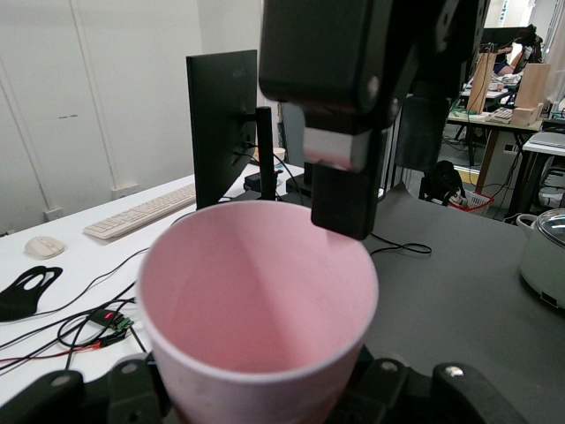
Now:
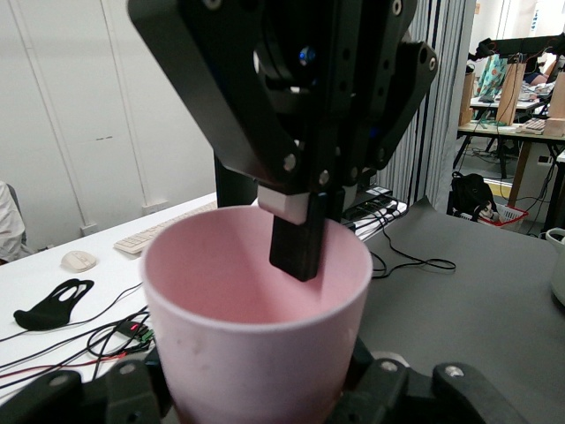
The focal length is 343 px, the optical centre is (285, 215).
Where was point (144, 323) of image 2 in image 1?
[119, 311]
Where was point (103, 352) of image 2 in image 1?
[76, 343]
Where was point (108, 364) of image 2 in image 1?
[81, 354]
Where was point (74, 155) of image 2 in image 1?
[35, 133]
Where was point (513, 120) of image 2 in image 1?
[482, 109]
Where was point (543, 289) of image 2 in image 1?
[512, 271]
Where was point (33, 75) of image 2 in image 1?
out of view
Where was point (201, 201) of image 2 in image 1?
[176, 185]
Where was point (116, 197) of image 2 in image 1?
[83, 180]
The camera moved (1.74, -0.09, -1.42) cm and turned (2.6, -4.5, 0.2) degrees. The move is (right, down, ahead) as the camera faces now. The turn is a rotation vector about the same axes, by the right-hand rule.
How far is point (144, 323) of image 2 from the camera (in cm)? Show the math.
In image 1: (119, 311)
Lens distortion: small
With the camera's turn undone = (119, 311) rotated by (-2.6, 4.5, -0.2) degrees = (149, 325)
Disparity in x = 149 − 144 = 5 px, too small to triangulate
Depth by eye ≈ 70.8 cm
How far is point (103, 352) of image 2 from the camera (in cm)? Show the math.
In image 1: (76, 343)
Lens distortion: small
With the camera's turn undone = (76, 343) rotated by (-2.6, 4.5, -0.2) degrees = (109, 356)
Disparity in x = 109 − 103 = 6 px, too small to triangulate
Depth by eye ≈ 64.6 cm
